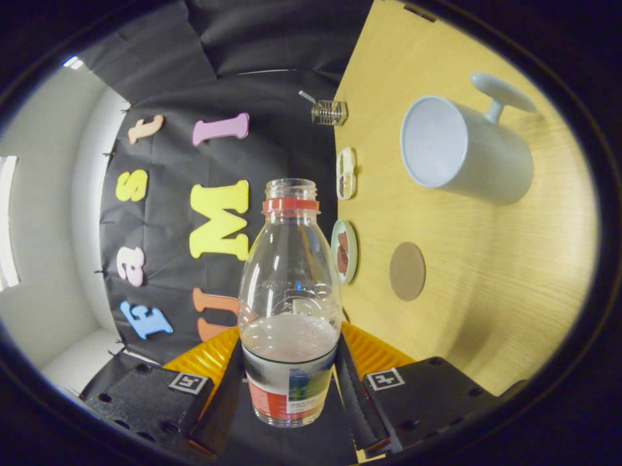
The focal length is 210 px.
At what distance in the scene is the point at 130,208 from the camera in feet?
2.605

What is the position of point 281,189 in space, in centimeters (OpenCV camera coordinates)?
(-1.5, -2.6, 10.7)

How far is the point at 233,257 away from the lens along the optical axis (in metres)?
0.840

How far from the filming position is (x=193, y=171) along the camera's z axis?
2.646 ft

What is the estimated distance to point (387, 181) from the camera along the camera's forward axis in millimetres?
435

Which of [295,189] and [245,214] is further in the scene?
[245,214]

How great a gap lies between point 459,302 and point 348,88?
78.6 cm

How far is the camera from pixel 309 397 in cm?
8.9

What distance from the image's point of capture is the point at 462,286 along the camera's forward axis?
210 mm

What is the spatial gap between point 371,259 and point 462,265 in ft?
1.033

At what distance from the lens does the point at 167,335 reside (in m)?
0.841

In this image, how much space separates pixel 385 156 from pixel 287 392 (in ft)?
1.598

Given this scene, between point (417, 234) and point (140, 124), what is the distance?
55.24 inches

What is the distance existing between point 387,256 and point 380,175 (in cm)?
21.4

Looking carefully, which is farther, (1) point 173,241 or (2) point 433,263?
(1) point 173,241

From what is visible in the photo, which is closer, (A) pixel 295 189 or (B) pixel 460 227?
(A) pixel 295 189

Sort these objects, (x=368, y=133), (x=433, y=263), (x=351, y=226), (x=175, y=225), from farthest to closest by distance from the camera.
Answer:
(x=175, y=225), (x=351, y=226), (x=368, y=133), (x=433, y=263)

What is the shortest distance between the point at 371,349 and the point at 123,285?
1.324 meters

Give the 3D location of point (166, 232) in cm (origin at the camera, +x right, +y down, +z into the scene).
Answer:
(-66.0, -0.9, 81.7)

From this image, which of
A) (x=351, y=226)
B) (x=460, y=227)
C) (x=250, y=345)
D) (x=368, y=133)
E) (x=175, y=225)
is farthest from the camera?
(x=175, y=225)

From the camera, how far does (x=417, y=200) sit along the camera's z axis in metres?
0.326

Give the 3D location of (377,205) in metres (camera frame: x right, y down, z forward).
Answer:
(0.161, -0.077, 0.493)

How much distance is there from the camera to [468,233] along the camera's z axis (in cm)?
20.9
